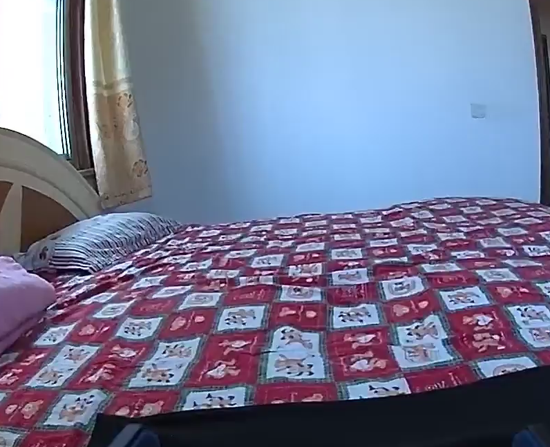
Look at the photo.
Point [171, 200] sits two hundred sixty centimetres from the camera.
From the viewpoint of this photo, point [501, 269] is seventy-six centimetres away.
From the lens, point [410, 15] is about two hundred twenty-six centimetres away.
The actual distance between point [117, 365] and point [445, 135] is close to two hundred thirty centimetres.
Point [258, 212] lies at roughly two hundred fifty-seven centimetres from the camera.
